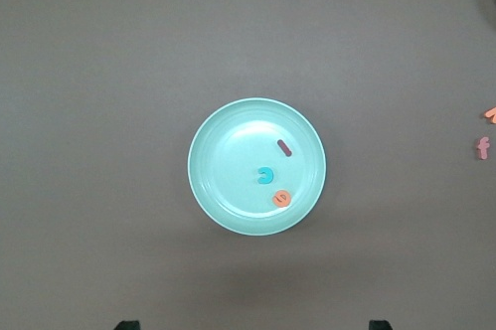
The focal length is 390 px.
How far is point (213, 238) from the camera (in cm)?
58.9
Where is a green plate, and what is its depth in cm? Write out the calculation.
Location: (223, 179)
Endpoints: (225, 104), (288, 229)
Size in pixels = sqrt((288 - 225)**2 + (229 - 104)**2) = 140 px
Actual size ~ 20.0 cm
Distance from the camera = focal length * actual size / size in pixels = 390 * 20.0 / 140 = 55.7 cm
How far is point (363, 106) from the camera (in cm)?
56.8
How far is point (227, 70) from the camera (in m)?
0.558
